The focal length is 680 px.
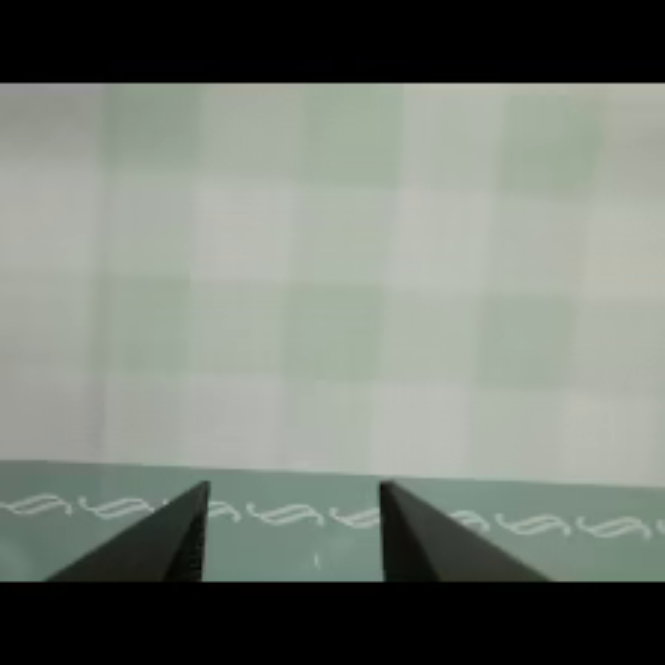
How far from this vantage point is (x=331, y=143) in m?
0.279

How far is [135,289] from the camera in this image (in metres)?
0.287

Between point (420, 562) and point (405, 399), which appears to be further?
point (405, 399)

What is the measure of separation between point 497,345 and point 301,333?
0.280 feet

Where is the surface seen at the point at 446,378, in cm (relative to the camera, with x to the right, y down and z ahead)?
(6.9, 0.4, 29.7)

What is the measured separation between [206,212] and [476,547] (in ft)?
0.613

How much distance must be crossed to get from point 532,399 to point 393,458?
0.218 feet

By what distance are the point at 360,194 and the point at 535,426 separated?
0.417ft

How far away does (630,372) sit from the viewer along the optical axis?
29.9 cm

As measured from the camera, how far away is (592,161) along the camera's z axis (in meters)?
0.284

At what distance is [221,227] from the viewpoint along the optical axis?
0.285 m

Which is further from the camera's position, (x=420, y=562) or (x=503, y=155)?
(x=503, y=155)

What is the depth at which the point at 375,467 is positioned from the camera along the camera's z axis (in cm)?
30.2

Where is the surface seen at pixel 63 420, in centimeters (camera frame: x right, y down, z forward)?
(-9.7, 2.2, 29.4)

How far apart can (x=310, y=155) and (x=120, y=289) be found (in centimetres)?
9.7

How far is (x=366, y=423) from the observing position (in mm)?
299

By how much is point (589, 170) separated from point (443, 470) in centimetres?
14.1

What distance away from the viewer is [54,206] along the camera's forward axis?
0.281 m

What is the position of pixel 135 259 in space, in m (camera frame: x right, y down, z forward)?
(-0.064, -0.046, 0.285)

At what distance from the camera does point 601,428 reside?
0.991ft

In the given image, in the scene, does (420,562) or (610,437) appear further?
(610,437)
